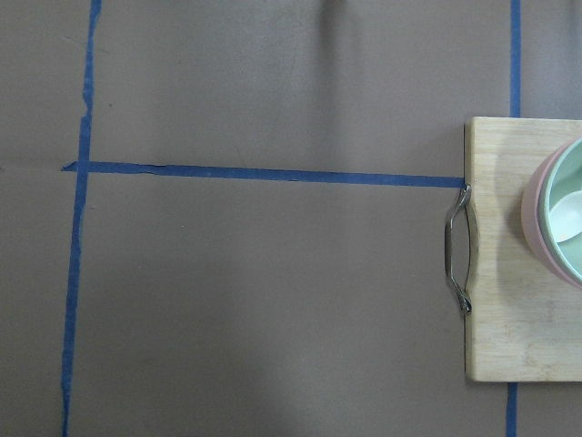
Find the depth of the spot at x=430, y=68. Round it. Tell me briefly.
Estimated at 40 cm.
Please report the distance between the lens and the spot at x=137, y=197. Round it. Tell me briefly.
Around 38 cm.
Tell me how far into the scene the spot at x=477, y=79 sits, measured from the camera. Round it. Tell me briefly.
It's about 40 cm away.
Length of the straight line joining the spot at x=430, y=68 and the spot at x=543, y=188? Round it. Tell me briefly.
16 cm
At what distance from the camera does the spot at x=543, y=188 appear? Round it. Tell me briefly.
I'd say 32 cm.
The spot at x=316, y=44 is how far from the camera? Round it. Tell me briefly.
Roughly 40 cm from the viewpoint.
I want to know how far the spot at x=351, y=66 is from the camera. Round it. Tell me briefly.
Close to 40 cm.
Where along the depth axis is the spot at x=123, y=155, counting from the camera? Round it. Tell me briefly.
38 cm or so.
